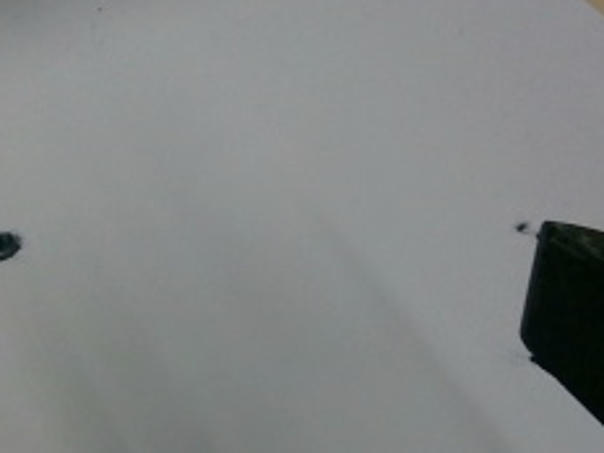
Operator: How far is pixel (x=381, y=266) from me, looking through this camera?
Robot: 0.249m.
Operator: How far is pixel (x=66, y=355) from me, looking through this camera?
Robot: 0.195m.
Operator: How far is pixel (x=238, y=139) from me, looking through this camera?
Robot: 0.260m.
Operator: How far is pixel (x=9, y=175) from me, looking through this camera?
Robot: 0.220m.
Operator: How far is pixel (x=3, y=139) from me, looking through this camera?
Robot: 0.227m.
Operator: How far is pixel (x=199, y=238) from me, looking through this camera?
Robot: 0.231m.
